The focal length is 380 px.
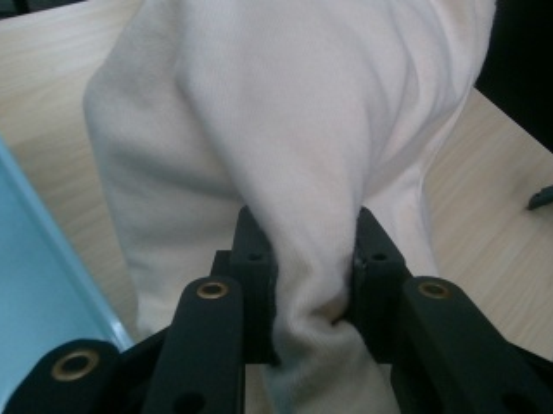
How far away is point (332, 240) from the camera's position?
0.276 feet

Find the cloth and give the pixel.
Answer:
(289, 130)

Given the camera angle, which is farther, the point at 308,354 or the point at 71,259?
the point at 71,259

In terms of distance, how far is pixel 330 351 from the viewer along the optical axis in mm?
81

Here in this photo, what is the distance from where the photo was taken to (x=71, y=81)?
0.337 m

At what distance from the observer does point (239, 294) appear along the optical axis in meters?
0.071

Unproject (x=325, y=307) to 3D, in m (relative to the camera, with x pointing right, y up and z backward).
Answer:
(0.011, -0.023, -0.085)

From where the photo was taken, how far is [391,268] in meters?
0.079

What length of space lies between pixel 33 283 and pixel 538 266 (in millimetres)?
437

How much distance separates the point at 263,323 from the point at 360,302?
21 millimetres

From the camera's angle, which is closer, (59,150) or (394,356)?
(394,356)

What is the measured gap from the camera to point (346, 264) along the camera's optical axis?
0.087m

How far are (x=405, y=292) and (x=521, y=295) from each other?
1.155ft

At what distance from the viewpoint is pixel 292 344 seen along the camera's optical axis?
0.081 meters

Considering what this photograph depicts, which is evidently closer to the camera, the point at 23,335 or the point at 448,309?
the point at 448,309

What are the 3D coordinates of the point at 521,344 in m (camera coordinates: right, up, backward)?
(0.211, -0.119, -0.327)

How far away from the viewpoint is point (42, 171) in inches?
11.32
